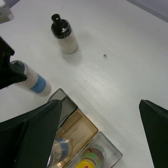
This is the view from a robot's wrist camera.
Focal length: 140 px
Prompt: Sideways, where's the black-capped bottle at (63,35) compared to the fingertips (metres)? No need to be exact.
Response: 0.11 metres left

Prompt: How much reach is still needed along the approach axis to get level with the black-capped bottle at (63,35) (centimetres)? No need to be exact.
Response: approximately 29 centimetres

